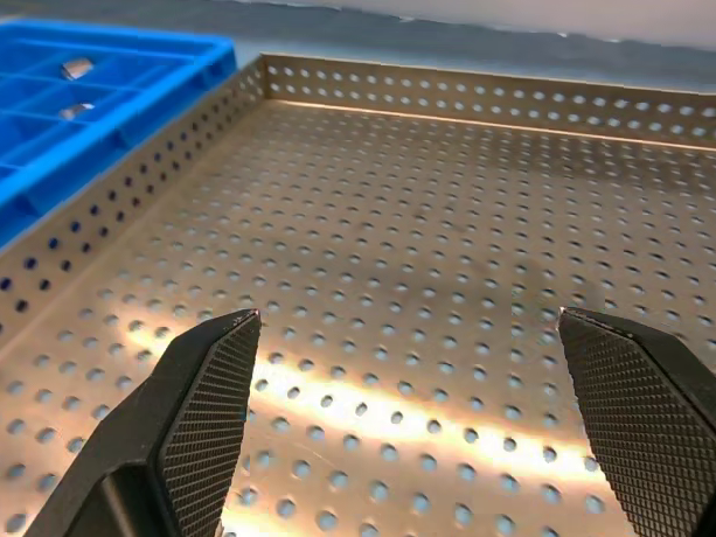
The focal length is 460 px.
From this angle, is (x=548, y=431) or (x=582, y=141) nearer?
(x=548, y=431)

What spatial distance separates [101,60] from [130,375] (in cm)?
34.5

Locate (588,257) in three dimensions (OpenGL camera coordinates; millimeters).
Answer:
(144, 7, -291)

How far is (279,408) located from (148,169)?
19.9 cm

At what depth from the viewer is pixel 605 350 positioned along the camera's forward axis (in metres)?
0.086

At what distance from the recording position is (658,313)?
257 mm

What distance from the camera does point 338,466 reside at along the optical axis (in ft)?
0.629

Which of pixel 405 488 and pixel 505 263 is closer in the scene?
pixel 405 488

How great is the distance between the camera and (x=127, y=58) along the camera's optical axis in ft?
1.388

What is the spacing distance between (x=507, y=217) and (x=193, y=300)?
8.30 inches

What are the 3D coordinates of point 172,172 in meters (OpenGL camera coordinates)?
(-0.137, 0.071, -0.340)

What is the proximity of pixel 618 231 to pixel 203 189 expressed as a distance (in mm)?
293

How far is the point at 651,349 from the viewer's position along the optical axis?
7.6 centimetres

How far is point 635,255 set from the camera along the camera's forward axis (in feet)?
0.960

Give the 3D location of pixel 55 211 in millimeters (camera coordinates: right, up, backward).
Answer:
(-165, 31, -250)

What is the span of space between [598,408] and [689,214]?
30.7 centimetres

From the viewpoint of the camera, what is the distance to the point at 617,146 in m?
0.390

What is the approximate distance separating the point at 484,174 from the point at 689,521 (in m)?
0.319

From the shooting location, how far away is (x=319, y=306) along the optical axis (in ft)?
0.845

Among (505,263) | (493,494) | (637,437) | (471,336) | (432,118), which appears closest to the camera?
(637,437)

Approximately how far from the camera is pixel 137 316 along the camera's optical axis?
251 millimetres

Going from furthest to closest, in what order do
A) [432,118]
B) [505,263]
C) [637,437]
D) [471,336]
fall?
[432,118]
[505,263]
[471,336]
[637,437]

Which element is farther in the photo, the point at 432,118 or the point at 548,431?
the point at 432,118
